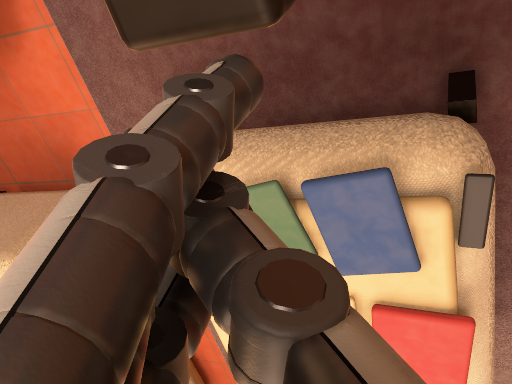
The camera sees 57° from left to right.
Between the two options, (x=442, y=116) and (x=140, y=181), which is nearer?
(x=140, y=181)

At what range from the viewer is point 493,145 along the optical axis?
1255 mm

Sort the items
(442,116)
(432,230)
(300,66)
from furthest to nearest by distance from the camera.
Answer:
(300,66) > (442,116) > (432,230)

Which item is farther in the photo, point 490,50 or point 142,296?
point 490,50

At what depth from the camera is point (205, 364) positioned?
2545 mm

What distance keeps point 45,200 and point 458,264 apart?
54.33 inches

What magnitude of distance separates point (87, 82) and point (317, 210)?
1012 millimetres

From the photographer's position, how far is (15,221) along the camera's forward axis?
162.5 centimetres

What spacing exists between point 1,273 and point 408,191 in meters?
1.244

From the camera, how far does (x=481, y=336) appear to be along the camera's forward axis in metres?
1.178

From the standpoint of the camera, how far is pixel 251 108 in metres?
0.121

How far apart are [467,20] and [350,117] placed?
0.381m

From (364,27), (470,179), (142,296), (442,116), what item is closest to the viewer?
(142,296)

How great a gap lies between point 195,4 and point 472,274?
1.068 metres

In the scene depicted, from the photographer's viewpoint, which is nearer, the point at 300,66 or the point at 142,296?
the point at 142,296

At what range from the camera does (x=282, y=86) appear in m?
1.348

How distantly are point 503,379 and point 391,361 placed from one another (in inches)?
82.43

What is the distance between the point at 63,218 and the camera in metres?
0.064

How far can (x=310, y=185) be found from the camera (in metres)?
0.917

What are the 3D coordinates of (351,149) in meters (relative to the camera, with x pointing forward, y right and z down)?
(0.986, 0.200, -0.089)

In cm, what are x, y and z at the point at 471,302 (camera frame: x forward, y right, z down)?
(109.2, 50.0, 25.6)

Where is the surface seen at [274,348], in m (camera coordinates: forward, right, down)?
(0.078, 0.003, 0.026)

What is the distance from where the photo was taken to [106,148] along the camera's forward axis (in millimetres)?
79
